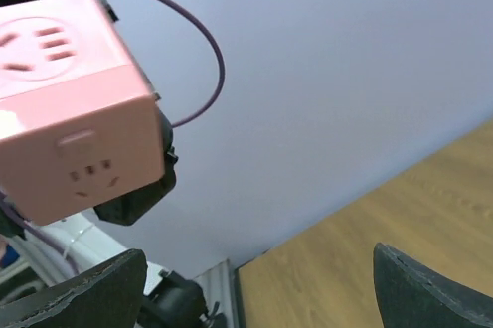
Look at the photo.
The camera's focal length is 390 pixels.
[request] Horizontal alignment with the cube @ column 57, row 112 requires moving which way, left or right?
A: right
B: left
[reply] B
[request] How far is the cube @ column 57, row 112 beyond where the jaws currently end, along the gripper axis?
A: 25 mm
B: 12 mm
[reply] A
